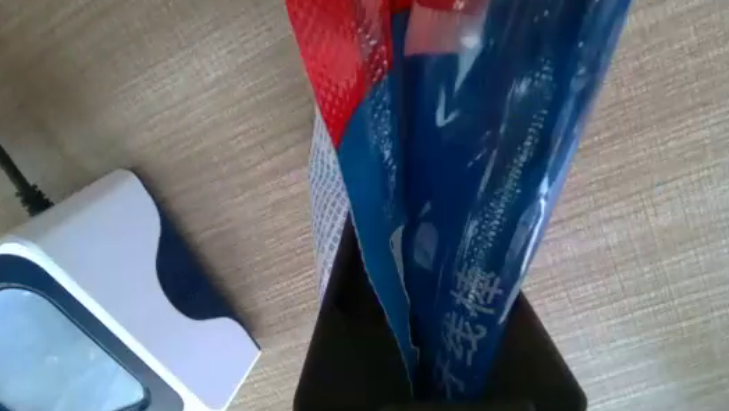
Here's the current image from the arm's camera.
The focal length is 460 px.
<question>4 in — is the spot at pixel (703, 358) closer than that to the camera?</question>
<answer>no</answer>
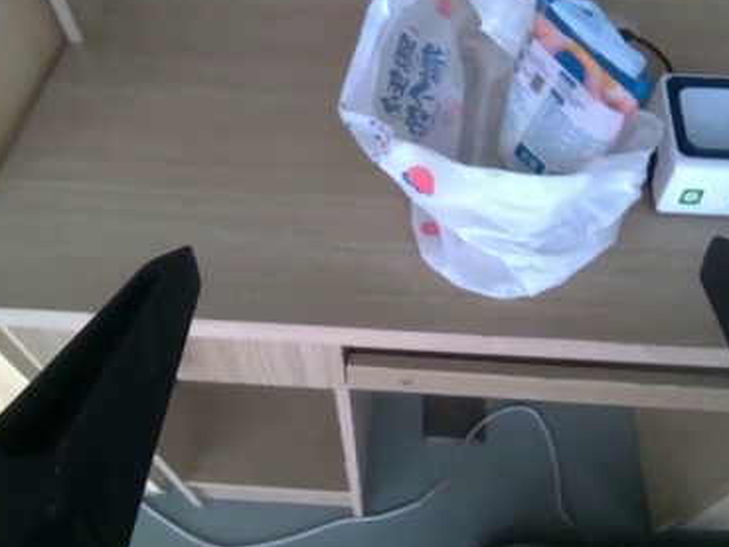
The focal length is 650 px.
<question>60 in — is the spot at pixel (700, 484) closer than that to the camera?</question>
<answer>yes</answer>
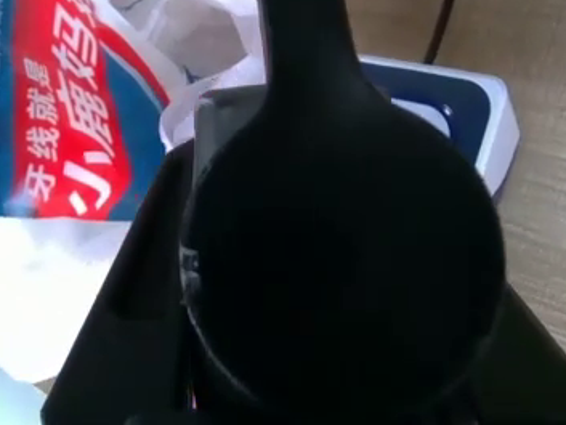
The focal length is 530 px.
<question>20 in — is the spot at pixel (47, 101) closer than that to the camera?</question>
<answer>yes</answer>
